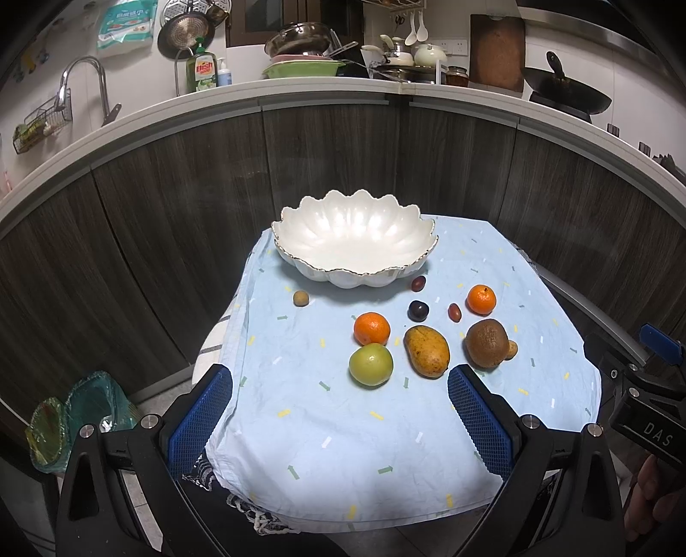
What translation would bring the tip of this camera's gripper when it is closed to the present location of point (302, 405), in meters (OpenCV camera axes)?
(-0.040, 0.090, 0.136)

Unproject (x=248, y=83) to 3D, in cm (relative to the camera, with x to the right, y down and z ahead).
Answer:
(-18.7, -42.9, 39.3)

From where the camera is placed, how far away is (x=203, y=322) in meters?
0.68

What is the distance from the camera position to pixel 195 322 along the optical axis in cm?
66.4

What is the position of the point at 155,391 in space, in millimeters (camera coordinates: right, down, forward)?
(-613, 336, 677)

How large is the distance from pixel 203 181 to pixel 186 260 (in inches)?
7.64

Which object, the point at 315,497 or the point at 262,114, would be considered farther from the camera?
the point at 262,114

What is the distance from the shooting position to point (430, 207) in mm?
762

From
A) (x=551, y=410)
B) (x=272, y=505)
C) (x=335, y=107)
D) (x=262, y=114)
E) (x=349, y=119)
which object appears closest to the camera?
(x=272, y=505)

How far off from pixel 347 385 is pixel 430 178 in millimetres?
671

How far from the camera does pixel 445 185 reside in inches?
26.60

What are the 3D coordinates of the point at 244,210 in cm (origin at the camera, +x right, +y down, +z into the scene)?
(-22.9, -19.6, 58.7)

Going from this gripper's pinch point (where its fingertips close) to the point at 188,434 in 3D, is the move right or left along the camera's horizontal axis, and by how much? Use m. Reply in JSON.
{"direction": "left", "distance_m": 0.049}

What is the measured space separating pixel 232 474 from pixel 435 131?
2.767 feet

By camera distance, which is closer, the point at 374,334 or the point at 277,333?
the point at 374,334

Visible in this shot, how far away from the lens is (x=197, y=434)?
0.07m

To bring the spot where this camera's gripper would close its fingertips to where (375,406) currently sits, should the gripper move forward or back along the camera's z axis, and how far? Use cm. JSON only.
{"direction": "forward", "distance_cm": 13.3}

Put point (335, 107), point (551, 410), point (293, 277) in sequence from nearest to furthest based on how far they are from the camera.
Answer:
point (551, 410), point (293, 277), point (335, 107)

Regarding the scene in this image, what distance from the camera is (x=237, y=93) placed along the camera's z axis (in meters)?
0.40

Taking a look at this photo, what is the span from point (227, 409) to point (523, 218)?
0.71 metres

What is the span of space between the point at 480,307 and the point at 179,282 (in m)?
0.65

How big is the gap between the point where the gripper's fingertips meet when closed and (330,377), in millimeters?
177

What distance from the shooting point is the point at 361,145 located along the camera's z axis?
2.204 feet

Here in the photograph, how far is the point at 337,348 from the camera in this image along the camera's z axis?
0.33m

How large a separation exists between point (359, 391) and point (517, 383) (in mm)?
204

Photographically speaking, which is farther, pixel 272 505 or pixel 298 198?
pixel 298 198

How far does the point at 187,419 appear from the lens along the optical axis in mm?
68
